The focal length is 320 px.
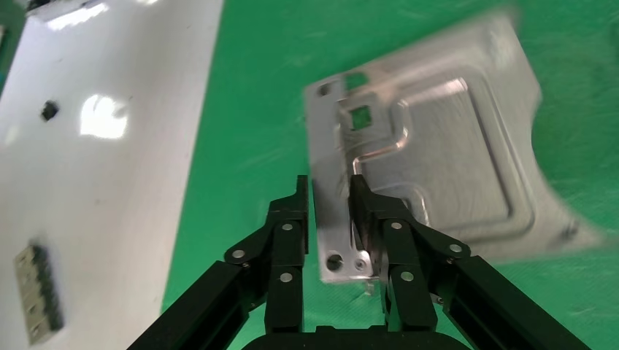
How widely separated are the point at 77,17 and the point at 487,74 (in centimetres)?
58.2

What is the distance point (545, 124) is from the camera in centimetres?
16.6

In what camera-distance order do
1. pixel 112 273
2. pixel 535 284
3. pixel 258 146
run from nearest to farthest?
1. pixel 535 284
2. pixel 258 146
3. pixel 112 273

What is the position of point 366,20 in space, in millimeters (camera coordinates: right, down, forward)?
(38, -108, 215)

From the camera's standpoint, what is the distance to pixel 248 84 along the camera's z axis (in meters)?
0.23

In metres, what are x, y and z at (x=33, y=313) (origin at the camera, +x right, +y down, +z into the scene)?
(-0.317, 0.155, 0.361)

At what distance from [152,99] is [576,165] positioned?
1.369 ft

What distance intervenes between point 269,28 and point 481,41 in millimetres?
143

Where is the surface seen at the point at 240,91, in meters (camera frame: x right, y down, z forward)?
(-0.050, -0.062, 0.226)

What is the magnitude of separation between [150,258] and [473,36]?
0.35m

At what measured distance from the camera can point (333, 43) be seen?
0.22 meters

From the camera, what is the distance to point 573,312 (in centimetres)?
14.9

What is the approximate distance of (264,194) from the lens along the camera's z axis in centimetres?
20.5

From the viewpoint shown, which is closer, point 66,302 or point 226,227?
point 226,227

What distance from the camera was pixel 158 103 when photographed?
39.0 cm

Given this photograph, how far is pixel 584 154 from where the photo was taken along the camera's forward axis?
15.9 centimetres

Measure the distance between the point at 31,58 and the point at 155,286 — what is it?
1.419 ft

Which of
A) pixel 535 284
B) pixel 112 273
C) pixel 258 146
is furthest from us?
pixel 112 273

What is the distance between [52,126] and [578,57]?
56.6 centimetres

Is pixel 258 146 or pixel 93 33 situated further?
pixel 93 33

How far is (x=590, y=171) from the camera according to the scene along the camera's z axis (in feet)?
0.51

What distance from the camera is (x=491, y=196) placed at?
0.17 m

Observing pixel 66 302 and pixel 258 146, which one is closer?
pixel 258 146
